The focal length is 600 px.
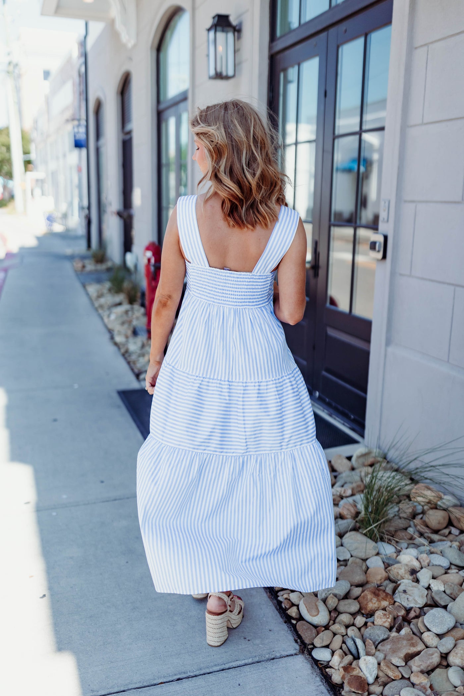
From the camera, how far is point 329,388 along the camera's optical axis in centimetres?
416

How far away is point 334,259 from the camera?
13.2 ft

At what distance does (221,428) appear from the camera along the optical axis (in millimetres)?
1932

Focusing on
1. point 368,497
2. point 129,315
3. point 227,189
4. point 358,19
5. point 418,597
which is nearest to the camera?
point 227,189

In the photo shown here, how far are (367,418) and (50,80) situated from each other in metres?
27.4

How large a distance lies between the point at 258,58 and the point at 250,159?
123 inches

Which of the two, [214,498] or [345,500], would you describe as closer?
[214,498]

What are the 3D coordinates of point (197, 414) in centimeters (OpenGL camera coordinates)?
(-11, -21, -194)

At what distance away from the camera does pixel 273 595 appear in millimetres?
2387

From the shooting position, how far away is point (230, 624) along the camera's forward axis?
2164mm

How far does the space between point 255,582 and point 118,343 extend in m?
4.28

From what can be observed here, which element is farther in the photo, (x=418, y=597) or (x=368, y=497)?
(x=368, y=497)

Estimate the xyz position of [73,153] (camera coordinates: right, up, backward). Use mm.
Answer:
(-5643, 6891, -21312)

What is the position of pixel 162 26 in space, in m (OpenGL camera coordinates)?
(-0.80, 3.71, -6.92)

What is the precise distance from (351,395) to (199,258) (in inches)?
88.0

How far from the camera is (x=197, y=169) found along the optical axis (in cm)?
584

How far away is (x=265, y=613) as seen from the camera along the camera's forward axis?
2.27m

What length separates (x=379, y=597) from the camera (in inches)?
88.3

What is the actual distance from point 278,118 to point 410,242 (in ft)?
6.75

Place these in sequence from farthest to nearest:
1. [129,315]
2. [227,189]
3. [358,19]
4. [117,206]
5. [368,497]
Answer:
[117,206] > [129,315] > [358,19] > [368,497] > [227,189]

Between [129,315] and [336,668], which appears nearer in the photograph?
[336,668]

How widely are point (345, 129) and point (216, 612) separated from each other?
2972 millimetres

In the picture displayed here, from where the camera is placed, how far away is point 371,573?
2398 millimetres
